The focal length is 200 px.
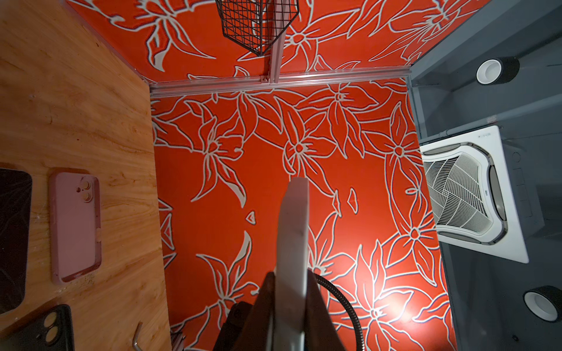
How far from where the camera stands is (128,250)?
1.375ft

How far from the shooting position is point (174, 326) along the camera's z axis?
61.3 cm

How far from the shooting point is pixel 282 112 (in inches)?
28.31

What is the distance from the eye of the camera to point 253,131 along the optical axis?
2.296 feet

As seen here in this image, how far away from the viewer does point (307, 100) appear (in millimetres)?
736

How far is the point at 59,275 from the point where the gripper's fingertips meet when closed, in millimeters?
374

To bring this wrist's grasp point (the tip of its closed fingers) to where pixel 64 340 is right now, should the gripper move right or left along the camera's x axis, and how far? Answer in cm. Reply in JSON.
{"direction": "left", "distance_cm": 29.9}

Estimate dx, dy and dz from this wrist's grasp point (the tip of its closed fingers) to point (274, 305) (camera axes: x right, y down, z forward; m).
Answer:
(-0.003, -0.004, -0.022)

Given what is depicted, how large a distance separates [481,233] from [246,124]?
2.087 metres

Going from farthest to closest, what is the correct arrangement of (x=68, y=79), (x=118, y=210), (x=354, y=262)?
(x=354, y=262)
(x=118, y=210)
(x=68, y=79)

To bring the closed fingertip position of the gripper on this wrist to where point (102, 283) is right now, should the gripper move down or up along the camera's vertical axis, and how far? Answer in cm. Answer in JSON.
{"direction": "down", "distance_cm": 13.6}

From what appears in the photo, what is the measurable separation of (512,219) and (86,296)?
2272mm

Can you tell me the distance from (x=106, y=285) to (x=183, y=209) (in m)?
0.303

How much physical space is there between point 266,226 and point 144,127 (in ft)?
1.487

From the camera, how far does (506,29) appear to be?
1.870 m

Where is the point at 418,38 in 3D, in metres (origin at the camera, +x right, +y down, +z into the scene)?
(0.415, -0.381, 0.617)

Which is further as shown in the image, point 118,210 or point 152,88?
point 152,88

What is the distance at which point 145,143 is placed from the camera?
53.4 cm

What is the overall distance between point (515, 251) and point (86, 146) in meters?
2.375

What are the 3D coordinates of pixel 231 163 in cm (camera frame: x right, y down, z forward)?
(-18.8, -1.8, 68.0)

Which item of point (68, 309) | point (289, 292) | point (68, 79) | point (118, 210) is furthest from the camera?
point (118, 210)

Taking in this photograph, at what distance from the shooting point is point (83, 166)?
0.336m

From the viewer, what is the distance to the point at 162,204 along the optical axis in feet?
2.103

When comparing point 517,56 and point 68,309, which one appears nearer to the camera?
point 68,309

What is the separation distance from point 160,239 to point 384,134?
81.8cm

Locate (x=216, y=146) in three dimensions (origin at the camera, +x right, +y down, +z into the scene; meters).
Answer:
(-0.237, -0.073, 0.680)

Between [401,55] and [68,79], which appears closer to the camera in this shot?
[68,79]
